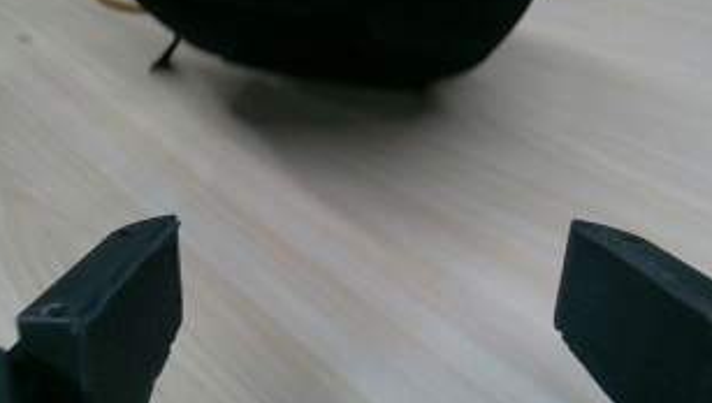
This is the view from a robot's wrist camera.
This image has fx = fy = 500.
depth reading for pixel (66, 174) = 23 centimetres
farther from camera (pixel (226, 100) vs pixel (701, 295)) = pixel (226, 100)
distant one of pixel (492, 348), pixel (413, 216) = pixel (413, 216)
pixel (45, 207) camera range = 22 centimetres
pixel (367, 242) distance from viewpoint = 20 centimetres
